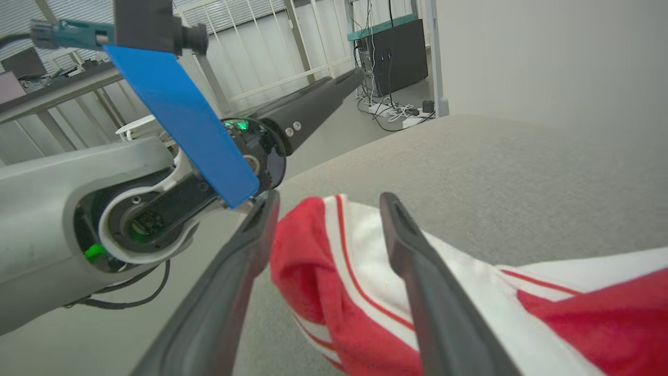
Input: From the camera, how far is point x=603, y=281 (m)?
Output: 0.155 m
Input: Which object lies further away from the lens, point x=317, y=184 or point x=491, y=25?
Output: point x=491, y=25
Input: How far into the scene is point x=156, y=198, counting from the camera (m)?
Output: 0.120 m
Input: From the camera, how far is point x=186, y=239 (m)?
Output: 0.137 m
Input: Camera-to-point x=213, y=47 range (m)?
Output: 2.358 m
Input: I'd like the distance from the camera to point x=534, y=99. Answer in m.
Output: 0.628 m
Input: Next, the distance between point x=317, y=184 and point x=213, y=47. Answer in m.
Output: 2.588 m
Input: If you measured straight from point x=186, y=239 to point x=603, y=281 with a ruler, what would you get (m)?
Output: 0.257 m
